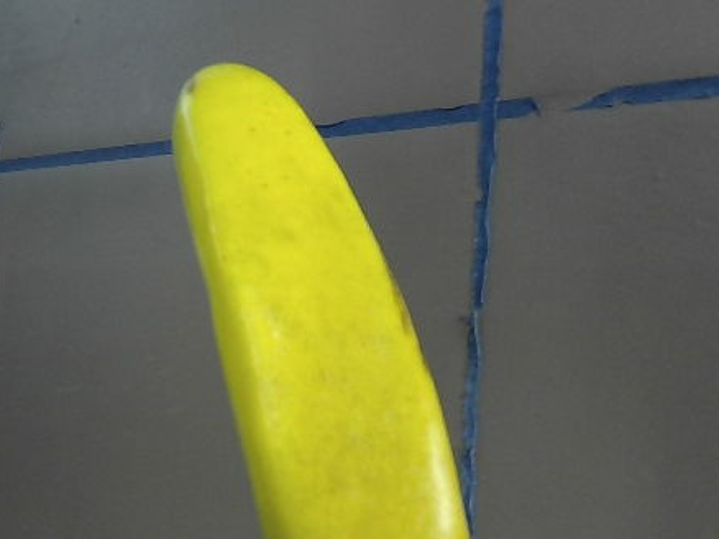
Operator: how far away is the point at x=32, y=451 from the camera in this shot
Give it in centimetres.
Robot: 49.5
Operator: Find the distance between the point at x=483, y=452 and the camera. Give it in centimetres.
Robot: 36.4
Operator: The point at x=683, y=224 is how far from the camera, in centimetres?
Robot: 34.7
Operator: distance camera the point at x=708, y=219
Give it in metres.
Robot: 0.343
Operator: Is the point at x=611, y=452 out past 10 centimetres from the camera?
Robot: Yes
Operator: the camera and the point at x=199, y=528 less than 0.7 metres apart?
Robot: Yes
